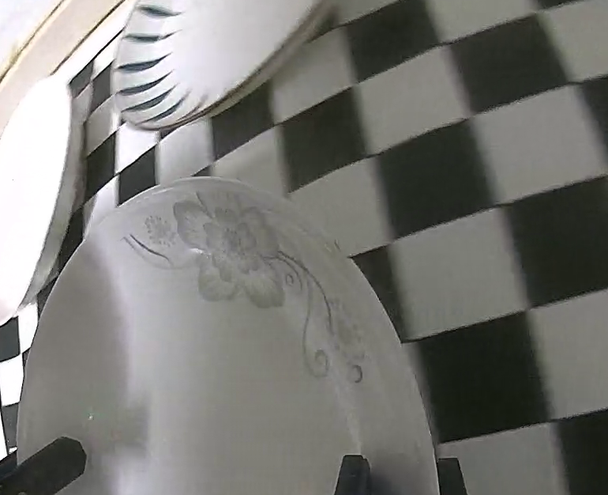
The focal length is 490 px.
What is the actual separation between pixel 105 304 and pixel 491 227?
13.8 centimetres

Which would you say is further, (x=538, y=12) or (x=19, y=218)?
(x=19, y=218)

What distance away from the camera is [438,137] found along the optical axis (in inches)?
6.67

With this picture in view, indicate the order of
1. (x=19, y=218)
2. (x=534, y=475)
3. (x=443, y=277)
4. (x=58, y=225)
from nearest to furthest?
1. (x=534, y=475)
2. (x=443, y=277)
3. (x=58, y=225)
4. (x=19, y=218)

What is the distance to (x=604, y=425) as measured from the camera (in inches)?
4.79

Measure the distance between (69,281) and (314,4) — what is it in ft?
0.499

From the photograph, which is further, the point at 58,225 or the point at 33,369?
the point at 58,225

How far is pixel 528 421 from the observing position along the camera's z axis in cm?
13.6

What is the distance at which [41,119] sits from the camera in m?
0.381

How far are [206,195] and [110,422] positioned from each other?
10.0 centimetres

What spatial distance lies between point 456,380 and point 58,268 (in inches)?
11.44

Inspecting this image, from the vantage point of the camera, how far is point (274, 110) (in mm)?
219

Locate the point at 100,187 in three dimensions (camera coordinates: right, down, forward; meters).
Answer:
(-0.135, -0.044, 0.301)

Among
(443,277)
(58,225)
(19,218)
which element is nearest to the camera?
(443,277)

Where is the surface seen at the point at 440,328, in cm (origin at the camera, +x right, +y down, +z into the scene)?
(4.6, 2.7, 15.9)

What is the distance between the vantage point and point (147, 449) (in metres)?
0.164

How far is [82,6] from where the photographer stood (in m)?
0.367

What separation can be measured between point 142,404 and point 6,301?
28.2 centimetres

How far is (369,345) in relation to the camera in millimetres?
104

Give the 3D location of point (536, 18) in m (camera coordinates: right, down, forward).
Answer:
(0.081, -0.092, 0.155)

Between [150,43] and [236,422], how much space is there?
0.827ft

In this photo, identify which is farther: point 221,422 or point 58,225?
point 58,225

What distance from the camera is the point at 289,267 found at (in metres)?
0.125
